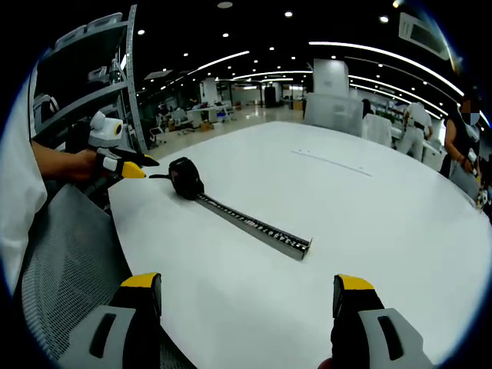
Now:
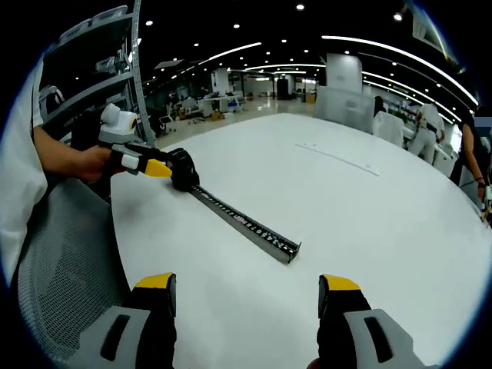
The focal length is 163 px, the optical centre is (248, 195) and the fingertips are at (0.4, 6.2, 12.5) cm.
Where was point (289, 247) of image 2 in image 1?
[301, 244]
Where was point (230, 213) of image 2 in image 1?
[240, 218]
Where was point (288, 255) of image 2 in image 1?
[302, 252]
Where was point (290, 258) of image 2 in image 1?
[304, 254]
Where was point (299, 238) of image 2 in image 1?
[308, 236]
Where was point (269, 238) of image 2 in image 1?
[281, 238]
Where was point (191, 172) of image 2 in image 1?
[195, 181]
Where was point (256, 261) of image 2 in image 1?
[271, 260]
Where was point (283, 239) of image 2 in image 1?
[294, 238]
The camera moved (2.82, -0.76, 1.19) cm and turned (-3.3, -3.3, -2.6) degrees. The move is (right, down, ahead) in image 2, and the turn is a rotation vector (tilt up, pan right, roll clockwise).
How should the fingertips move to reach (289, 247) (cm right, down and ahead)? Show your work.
Match in image 1: (301, 244)
Lens distortion: small
Corrected for the turn = (301, 244) rotated by (3.3, 3.3, 2.6) degrees = (309, 237)
Parallax in x = 309 − 289 = 20 px
Pixels from centre = 309 − 248 = 61 px
Depth = (focal length × move right − pixels from centre × move ahead) ÷ parallax = (163 × 2.82 − 61 × 1.19) ÷ 20 = (459.66 − 72.59) ÷ 20 = 387.07 ÷ 20 = 19.4 cm
Right of the camera ≈ 5.2 cm
Down from the camera ≈ 6.6 cm
Offset = (right, down, depth) − fingertips = (5.2, 6.6, 19.4) − (0.4, 6.2, 12.5) = (4.8, 0.4, 6.9) cm
Is that point where the fingertips would close? no
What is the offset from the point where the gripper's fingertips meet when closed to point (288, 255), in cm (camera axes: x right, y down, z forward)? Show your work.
Match in image 1: (302, 252)
Lens distortion: small
Corrected for the turn = (302, 252) rotated by (3.3, 3.3, 2.6) degrees = (309, 245)
Parallax in x = 309 − 288 = 21 px
Pixels from centre = 309 − 248 = 61 px
Depth = (focal length × move right − pixels from centre × move ahead) ÷ parallax = (163 × 2.82 − 61 × 1.19) ÷ 21 = (459.66 − 72.59) ÷ 21 = 387.07 ÷ 21 = 18.4 cm
Right of the camera ≈ 4.9 cm
Down from the camera ≈ 7.3 cm
Offset = (right, down, depth) − fingertips = (4.9, 7.3, 18.4) − (0.4, 6.2, 12.5) = (4.5, 1.1, 5.9) cm
Is that point where the fingertips would close? no
